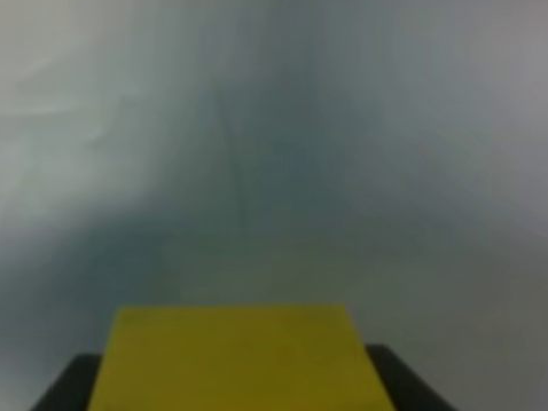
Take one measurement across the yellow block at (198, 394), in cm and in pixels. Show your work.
Real size ≈ 3.9 cm
Edge pixels: (93, 394), (385, 394)
Size in the image = 385 − 93 = 292 px
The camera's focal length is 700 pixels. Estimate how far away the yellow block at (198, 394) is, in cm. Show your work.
Depth = focal length × real size ÷ size in the image = 700 × 3.9 ÷ 292 = 9.3 cm
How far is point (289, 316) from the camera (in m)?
0.116
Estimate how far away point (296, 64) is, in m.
0.137
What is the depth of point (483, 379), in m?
0.104
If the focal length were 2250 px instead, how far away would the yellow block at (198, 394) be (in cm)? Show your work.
Depth = focal length × real size ÷ size in the image = 2250 × 3.9 ÷ 292 = 30.1 cm
